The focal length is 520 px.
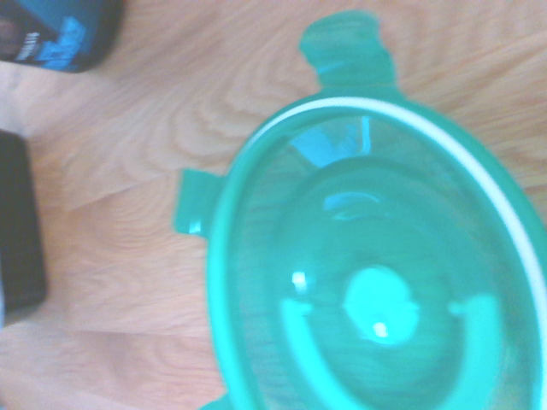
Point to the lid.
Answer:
(376,282)

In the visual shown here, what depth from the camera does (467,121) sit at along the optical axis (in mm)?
179

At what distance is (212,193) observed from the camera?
28.5cm

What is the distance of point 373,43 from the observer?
0.205 m

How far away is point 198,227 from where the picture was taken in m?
0.296

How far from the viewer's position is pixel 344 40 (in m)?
0.215

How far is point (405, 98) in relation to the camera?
195 millimetres
